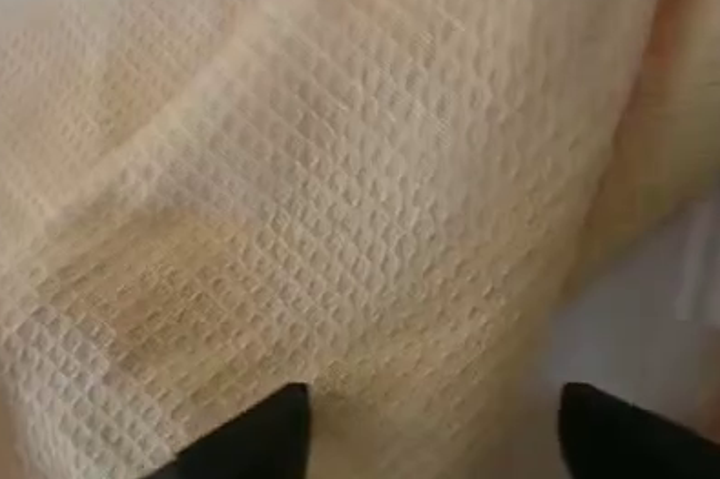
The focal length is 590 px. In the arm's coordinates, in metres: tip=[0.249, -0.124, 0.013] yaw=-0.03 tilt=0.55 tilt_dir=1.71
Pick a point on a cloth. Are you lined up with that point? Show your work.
Cloth: pixel (274, 197)
Going straight down, the gripper lands at: (437, 410)
Gap right in the image ≈ -0.036 m
Gap up in the image ≈ 0.048 m
Image right, in the arm's axes = (cos(yaw), sin(yaw)) = (cos(-0.03), sin(-0.03)) = (1.000, -0.030)
Image up, in the arm's axes = (-sin(yaw), cos(yaw)) = (0.030, 1.000)
Move = gap right × image right + gap up × image up = -0.036 × (1.000, -0.030) + 0.048 × (0.030, 1.000) = (-0.035, 0.049) m
Goal = tip + move = (0.249, -0.124) + (-0.035, 0.049) = (0.214, -0.075) m
Length of the move = √((-0.035)² + 0.049²) = 0.060 m
Lined up (within 0.02 m)? 0.060 ≥ 0.02, so no
